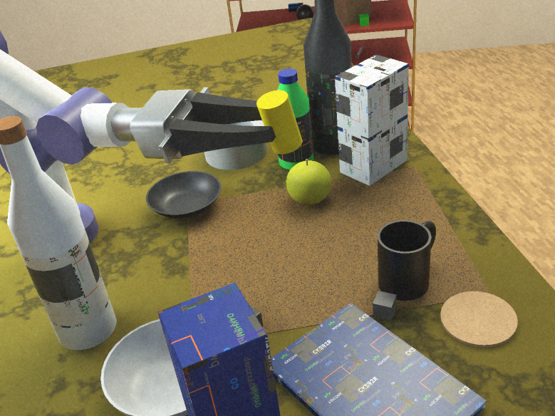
Prompt: please estimate depth for pixel column 82, row 241
Options: 116.4 cm | 74.8 cm
Response: 74.8 cm

Prompt: please estimate depth for the mug at column 405, row 266
Options: 237.5 cm | 164.4 cm | 113.8 cm | 78.7 cm
Response: 78.7 cm

Prompt: please estimate depth for the bottle at column 54, row 245
Options: 42.0 cm | 209.6 cm | 122.6 cm | 71.7 cm
Response: 71.7 cm

Prompt: please estimate depth for the bowl at column 184, row 194
Options: 106.0 cm | 70.3 cm
Response: 106.0 cm

Prompt: please estimate depth for the cylinder at column 280, row 121
Options: 14.8 cm | 24.7 cm | 69.3 cm | 41.4 cm
Response: 69.3 cm

